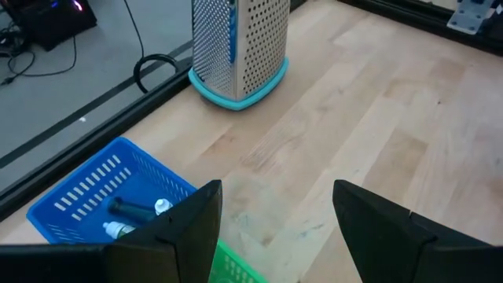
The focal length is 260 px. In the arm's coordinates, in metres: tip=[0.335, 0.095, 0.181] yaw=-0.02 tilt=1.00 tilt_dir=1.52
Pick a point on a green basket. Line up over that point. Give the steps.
Green basket: at (231, 270)
Going straight down, the gripper lands at: (257, 275)
Gap right in the image ~ -0.025 m
Gap up in the image ~ -0.001 m
Image right, in the arm's axes = (cos(yaw), sin(yaw)) = (cos(-0.02), sin(-0.02)) = (1.000, -0.020)
Image up, in the arm's axes = (-sin(yaw), cos(yaw)) = (0.020, 1.000)
Move = gap right * image right + gap up * image up = -0.025 * (1.000, -0.020) + (-0.001) * (0.020, 1.000) = (-0.025, -0.001) m
Target = tip + move = (0.335, 0.095) + (-0.025, -0.001) = (0.310, 0.094) m
Distance to move = sqrt((-0.025)**2 + (-0.001)**2) = 0.025 m
Already lined up (within 0.02 m)? 0.025 >= 0.02, so no
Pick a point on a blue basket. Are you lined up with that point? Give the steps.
Blue basket: at (122, 173)
Going straight down, the gripper lands at: (257, 275)
Gap right in the image ~ -0.162 m
Gap up in the image ~ 0.108 m
Image right, in the arm's axes = (cos(yaw), sin(yaw)) = (cos(-0.02), sin(-0.02)) = (1.000, -0.020)
Image up, in the arm's axes = (-sin(yaw), cos(yaw)) = (0.020, 1.000)
Move = gap right * image right + gap up * image up = -0.162 * (1.000, -0.020) + 0.108 * (0.020, 1.000) = (-0.160, 0.111) m
Target = tip + move = (0.335, 0.095) + (-0.160, 0.111) = (0.175, 0.206) m
Distance to move = sqrt((-0.160)**2 + 0.111**2) = 0.195 m
Lined up (within 0.02 m)? 0.195 >= 0.02, so no
